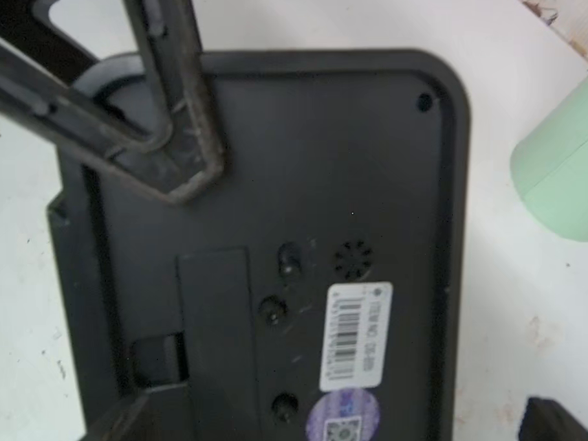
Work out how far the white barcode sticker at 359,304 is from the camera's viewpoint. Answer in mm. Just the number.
118
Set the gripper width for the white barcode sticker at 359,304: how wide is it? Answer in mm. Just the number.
18
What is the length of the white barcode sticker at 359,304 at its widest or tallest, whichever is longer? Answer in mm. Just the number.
29
